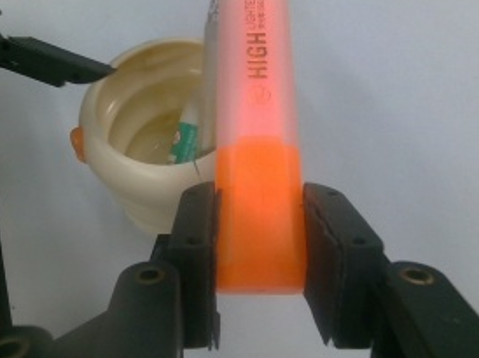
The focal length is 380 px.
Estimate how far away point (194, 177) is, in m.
0.18
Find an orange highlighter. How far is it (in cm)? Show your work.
Position in the image: (259, 247)
Edge pixels: (216, 137), (295, 136)
Size in pixels = √((295 - 216)² + (137 - 136)²) = 79 px
Physical size ≈ 1.9 cm
Distance from the camera = focal length · physical size / size in pixels = 380 · 1.9 / 79 = 9.1 cm
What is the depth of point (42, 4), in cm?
37.1
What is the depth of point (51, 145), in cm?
30.1
